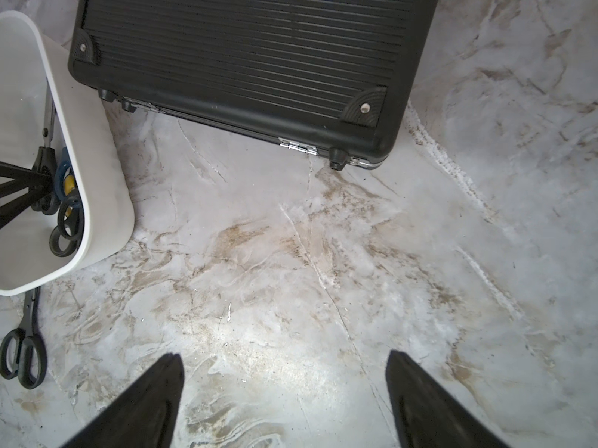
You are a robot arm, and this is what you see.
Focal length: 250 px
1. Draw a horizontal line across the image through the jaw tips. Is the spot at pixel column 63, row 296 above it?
yes
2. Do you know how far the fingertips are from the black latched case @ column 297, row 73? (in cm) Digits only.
17.2
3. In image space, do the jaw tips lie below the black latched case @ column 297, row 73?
yes
